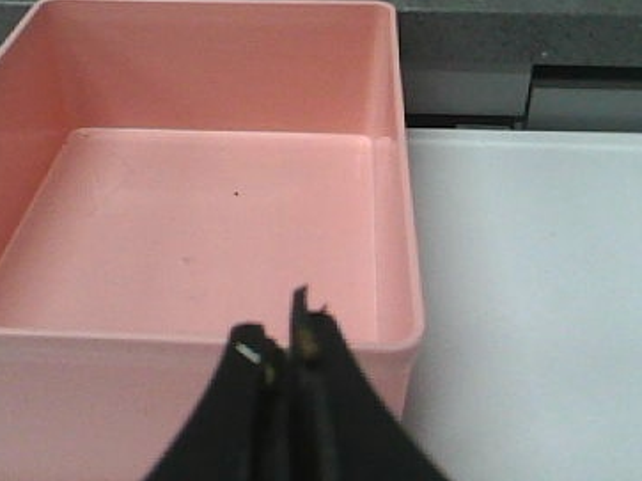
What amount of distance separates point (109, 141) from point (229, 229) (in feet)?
0.452

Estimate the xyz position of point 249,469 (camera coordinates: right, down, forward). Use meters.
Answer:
(-0.007, 0.020, 0.081)

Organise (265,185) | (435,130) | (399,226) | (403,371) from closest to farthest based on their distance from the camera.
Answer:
(403,371)
(399,226)
(265,185)
(435,130)

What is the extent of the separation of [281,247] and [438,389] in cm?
13.1

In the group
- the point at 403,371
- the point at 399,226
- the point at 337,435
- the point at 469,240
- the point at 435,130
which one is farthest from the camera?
the point at 435,130

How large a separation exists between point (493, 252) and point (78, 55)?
306mm

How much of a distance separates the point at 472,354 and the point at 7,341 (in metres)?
0.240

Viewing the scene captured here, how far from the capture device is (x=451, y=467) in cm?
41.1

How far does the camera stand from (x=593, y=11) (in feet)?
1.917

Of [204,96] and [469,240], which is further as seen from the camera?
[204,96]

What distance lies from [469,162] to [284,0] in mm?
166

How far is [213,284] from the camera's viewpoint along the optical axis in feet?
1.625

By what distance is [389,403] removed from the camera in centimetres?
33.9

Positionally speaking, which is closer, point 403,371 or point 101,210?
point 403,371

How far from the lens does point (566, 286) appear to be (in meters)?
0.506

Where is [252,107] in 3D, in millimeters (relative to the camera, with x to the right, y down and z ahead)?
(-48, -94, 609)

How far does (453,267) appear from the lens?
51.7 cm

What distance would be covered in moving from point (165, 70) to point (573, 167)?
0.285 meters

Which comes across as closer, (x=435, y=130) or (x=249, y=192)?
(x=249, y=192)

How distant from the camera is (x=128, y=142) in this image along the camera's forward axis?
0.609 meters

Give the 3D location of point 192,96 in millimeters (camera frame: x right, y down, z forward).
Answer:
(-90, -101, 604)

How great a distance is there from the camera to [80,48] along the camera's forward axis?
58.3 cm

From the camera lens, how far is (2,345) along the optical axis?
326 mm
